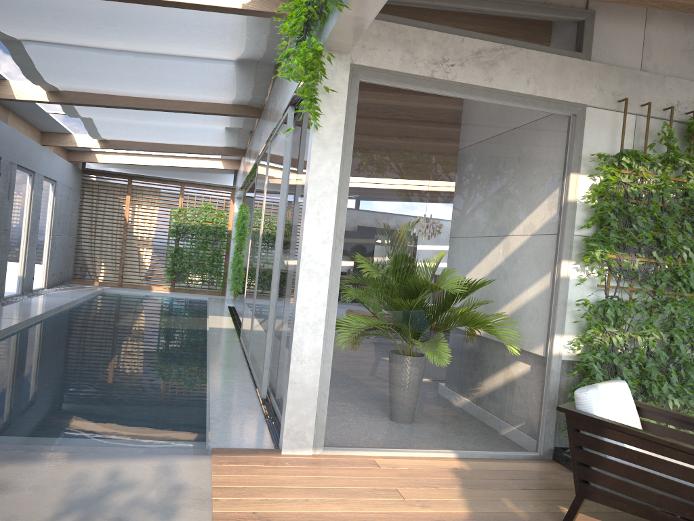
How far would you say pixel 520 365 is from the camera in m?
4.45

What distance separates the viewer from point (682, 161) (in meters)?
4.38

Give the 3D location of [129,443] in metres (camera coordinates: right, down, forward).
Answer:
(-1.52, 1.27, 4.19)

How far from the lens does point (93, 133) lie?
11.8 meters

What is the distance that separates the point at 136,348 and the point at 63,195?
26.9ft

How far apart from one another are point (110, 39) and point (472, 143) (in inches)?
161

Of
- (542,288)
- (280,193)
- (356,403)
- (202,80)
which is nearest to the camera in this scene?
(356,403)

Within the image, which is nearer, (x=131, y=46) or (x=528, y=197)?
(x=528, y=197)

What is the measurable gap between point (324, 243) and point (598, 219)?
6.61 feet

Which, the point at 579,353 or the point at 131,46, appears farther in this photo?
the point at 131,46

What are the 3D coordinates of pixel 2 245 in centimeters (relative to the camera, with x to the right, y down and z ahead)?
(-602, -25, 1050)

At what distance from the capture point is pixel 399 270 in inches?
166

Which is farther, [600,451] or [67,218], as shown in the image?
[67,218]

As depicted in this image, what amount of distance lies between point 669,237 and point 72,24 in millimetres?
5639

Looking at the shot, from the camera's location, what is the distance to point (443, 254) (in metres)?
4.29

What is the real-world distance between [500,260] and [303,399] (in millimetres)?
1732

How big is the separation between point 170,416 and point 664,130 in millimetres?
4446

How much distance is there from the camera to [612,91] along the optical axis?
4502mm

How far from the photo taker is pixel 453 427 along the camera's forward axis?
4336 millimetres

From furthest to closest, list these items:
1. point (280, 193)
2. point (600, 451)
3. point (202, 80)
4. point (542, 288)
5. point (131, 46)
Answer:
point (202, 80), point (131, 46), point (280, 193), point (542, 288), point (600, 451)

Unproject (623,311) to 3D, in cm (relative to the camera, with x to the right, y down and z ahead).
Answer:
(204, 38, 443)

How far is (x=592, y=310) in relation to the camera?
455 centimetres

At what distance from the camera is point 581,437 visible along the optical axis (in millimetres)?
3213
